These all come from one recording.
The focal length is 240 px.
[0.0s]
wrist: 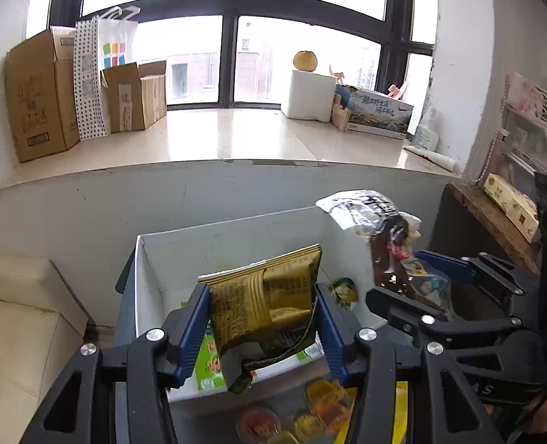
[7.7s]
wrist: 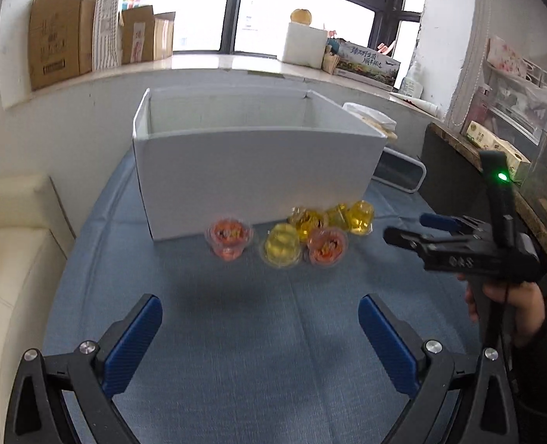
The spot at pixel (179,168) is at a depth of nineteen centimetres.
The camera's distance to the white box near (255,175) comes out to twenty-three centimetres.
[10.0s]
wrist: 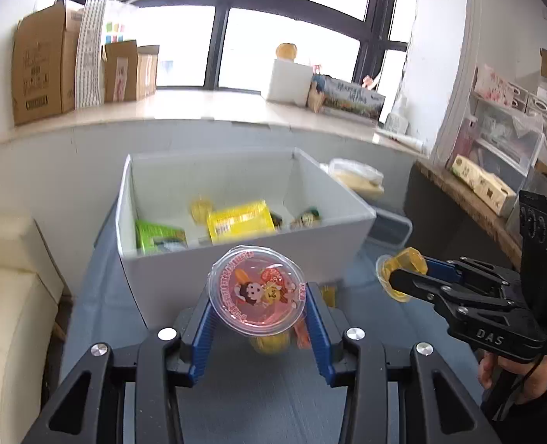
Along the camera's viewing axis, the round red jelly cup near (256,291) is eleven centimetres out.
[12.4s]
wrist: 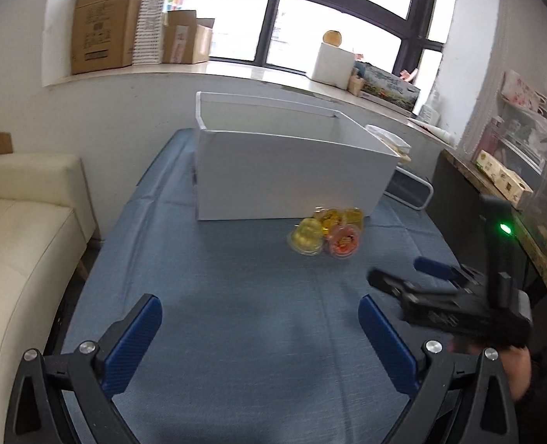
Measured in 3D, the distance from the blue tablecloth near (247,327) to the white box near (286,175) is seventeen centimetres.
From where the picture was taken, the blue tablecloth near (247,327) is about twenty centimetres away.
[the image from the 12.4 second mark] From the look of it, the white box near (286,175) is twenty-eight centimetres from the camera.
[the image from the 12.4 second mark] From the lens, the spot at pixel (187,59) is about sixty-six centimetres away.
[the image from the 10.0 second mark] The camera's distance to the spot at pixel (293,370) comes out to twenty-two centimetres.
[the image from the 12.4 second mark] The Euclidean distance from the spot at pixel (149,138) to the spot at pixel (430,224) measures seventy-four centimetres.
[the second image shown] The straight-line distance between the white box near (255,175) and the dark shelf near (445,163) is ninety-one centimetres.
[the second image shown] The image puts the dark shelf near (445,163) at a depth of seventy-six centimetres.
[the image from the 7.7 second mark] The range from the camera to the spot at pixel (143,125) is twenty-three centimetres.
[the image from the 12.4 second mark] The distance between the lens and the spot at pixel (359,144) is forty centimetres.
